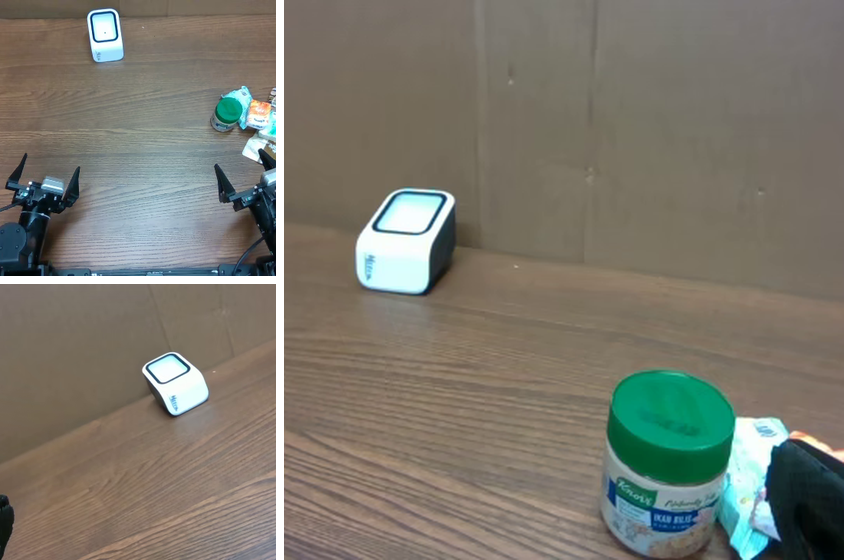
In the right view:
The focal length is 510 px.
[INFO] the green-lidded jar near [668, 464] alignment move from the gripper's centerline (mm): right by 67, down by 114
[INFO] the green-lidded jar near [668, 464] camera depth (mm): 246
